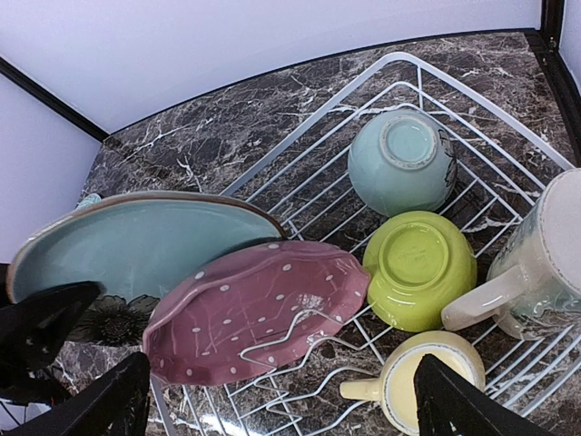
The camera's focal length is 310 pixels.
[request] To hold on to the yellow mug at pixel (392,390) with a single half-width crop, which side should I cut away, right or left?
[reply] Left
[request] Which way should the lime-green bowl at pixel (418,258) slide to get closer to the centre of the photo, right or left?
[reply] Left
